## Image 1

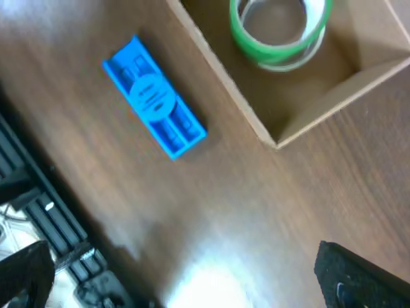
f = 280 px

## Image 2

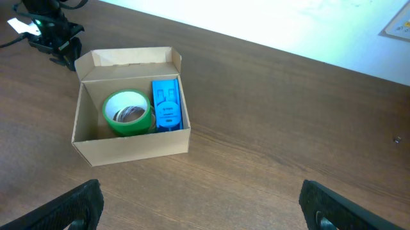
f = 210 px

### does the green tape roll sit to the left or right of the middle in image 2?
left

